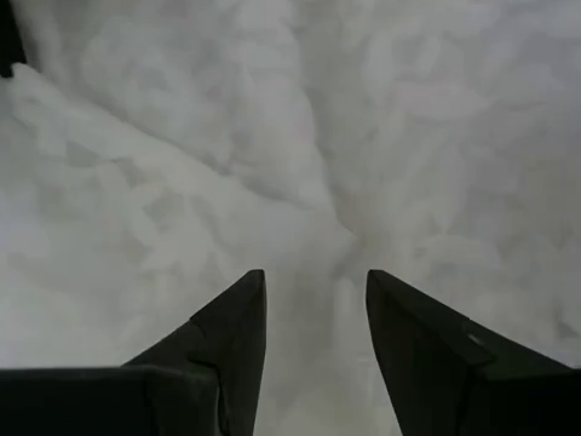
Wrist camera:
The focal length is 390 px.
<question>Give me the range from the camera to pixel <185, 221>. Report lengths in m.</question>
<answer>0.160 m</answer>
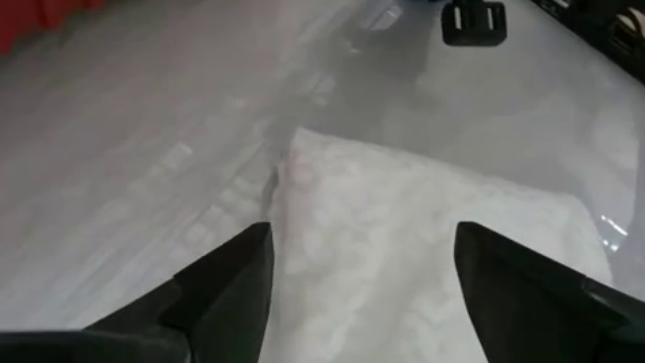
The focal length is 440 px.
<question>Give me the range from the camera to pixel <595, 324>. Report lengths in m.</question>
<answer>0.060 m</answer>
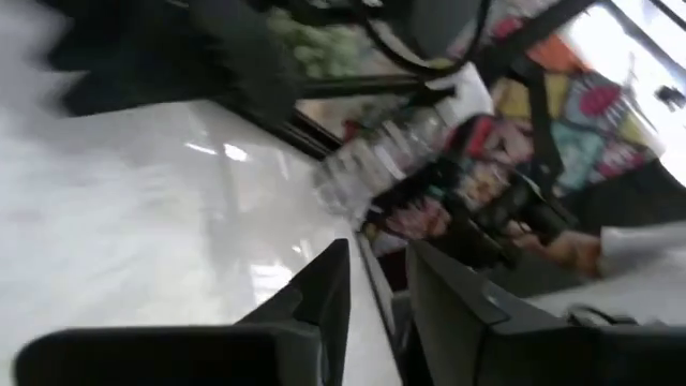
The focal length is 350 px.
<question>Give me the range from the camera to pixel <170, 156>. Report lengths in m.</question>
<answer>0.301 m</answer>
